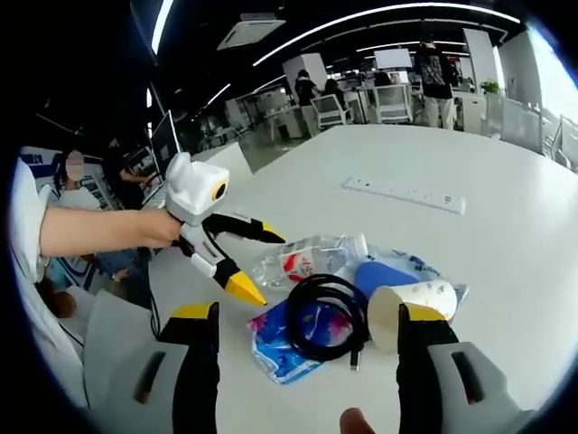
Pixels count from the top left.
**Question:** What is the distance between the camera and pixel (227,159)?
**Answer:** I'd estimate 73.5 in.

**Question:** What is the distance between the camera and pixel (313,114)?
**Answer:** I'd estimate 115.3 in.

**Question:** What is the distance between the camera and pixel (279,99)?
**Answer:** I'd estimate 178.1 in.

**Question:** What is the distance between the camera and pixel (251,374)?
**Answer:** I'd estimate 7.4 in.

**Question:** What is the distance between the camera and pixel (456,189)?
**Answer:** I'd estimate 12.8 in.

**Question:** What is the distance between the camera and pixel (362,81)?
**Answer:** I'd estimate 102.4 in.

